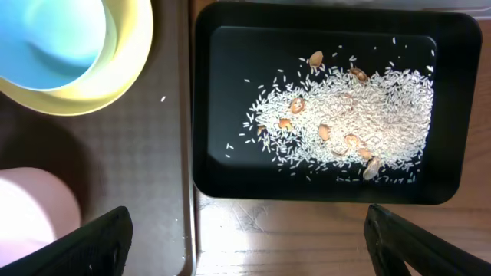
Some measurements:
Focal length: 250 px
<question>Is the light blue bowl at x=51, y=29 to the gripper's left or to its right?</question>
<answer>From what I can see, left.</answer>
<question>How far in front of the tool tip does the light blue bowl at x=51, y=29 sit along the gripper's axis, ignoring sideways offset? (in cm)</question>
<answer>It's 20.9 centimeters.</answer>
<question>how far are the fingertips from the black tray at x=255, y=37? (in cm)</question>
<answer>My estimate: 22.5 centimeters.</answer>
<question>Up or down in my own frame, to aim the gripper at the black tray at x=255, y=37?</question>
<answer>Shift up.</answer>
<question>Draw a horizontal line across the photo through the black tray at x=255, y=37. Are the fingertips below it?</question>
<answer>Yes.</answer>
